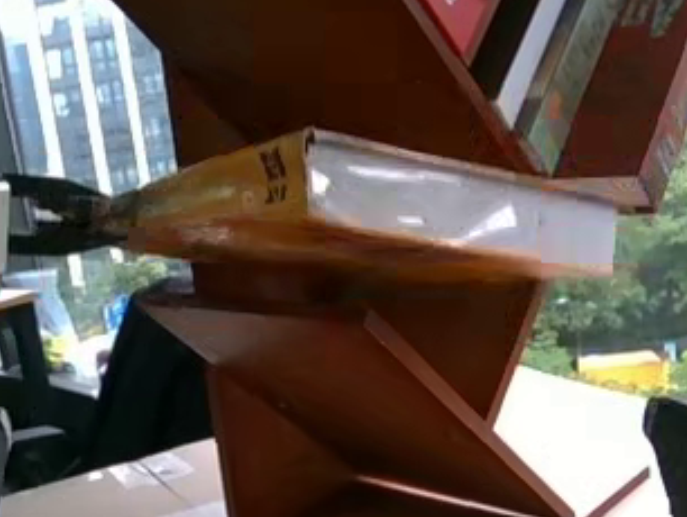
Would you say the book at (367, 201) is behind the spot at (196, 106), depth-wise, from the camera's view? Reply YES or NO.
NO
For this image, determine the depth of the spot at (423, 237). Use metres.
0.312 m
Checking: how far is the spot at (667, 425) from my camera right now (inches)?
3.9 in
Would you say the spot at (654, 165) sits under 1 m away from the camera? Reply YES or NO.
YES
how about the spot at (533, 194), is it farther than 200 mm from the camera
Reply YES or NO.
YES
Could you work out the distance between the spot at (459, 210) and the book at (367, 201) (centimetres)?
4.7 cm
